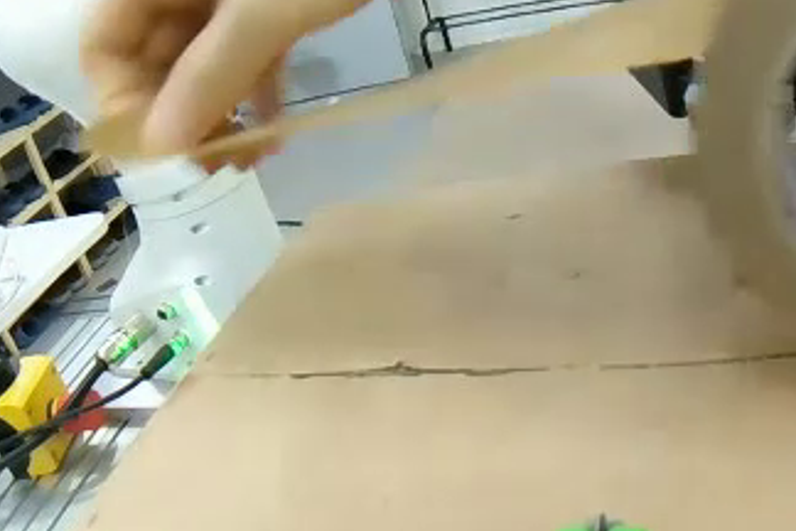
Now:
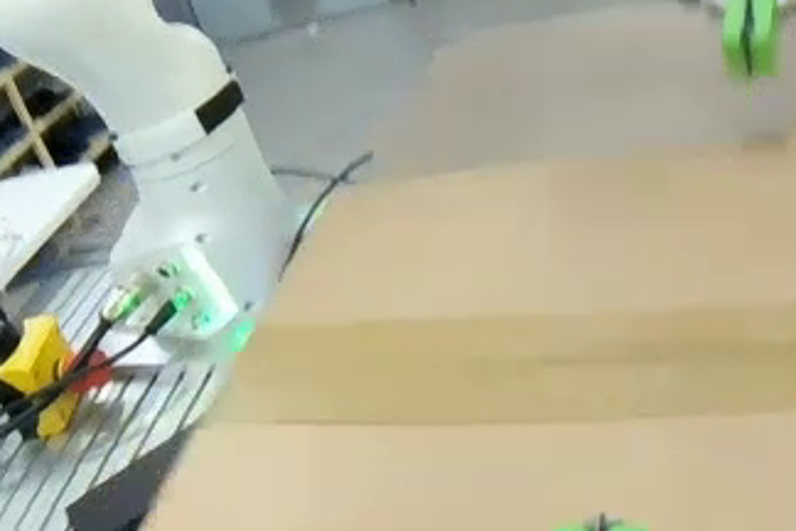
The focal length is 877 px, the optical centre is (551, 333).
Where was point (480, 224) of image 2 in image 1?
[466, 235]
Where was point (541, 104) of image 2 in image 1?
[546, 150]
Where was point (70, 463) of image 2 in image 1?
[59, 503]
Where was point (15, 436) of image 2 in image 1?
[7, 474]
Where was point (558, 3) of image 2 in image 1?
hidden
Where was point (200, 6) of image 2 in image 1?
hidden
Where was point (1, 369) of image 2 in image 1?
out of view
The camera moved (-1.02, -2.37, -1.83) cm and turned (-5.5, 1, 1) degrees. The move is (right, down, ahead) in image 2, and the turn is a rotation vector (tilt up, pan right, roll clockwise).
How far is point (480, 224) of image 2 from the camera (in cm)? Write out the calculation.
Same point in image 1: (466, 235)
Lens distortion: small
With the camera's turn undone = (466, 235) rotated by (5.5, -1, -1) degrees = (447, 150)
Disparity in y = 150 - 224 = -74 px
Pixels from centre = 150 - 333 = -183 px
Depth = (focal length * move down - pixels from centre * move ahead) / disparity = (877 * (-2.37) - (-183) * (-1.83)) / (-74) = (-2078.49 - 334.89) / (-74) = -2413.38 / (-74) = 32.6 cm
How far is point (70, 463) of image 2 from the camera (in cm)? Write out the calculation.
Same point in image 1: (59, 503)
Lens distortion: too large to triangulate
Depth by eye ≈ 65.6 cm
